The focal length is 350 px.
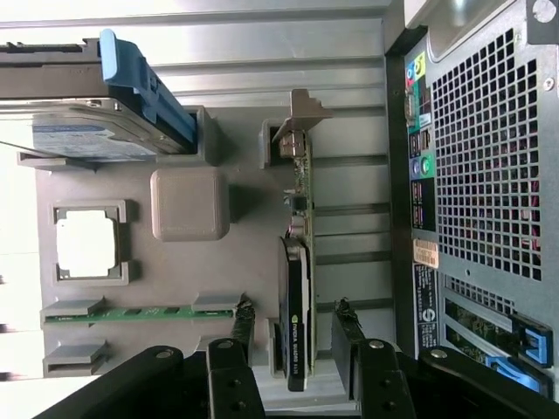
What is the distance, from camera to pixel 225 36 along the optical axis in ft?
0.90

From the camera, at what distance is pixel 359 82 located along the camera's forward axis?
277mm

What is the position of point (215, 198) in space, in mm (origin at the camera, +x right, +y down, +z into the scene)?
(-24, -6, 133)

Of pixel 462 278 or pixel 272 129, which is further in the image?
pixel 272 129

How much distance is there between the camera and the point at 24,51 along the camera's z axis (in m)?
0.12

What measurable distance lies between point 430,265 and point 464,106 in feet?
0.35

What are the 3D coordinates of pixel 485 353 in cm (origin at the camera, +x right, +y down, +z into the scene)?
(11.6, 7.9, 19.1)

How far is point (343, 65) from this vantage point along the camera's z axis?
0.28m

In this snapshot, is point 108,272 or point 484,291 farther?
point 108,272

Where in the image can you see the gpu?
[297,296]

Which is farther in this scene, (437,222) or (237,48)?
(237,48)

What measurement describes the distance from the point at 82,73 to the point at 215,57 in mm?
174

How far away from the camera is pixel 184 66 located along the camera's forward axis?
0.27 meters

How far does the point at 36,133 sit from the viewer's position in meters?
0.16

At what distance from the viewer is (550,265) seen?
0.442ft

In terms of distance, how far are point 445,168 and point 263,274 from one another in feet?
0.50

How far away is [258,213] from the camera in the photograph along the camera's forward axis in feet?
0.90

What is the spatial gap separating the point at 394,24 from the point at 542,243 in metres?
0.18
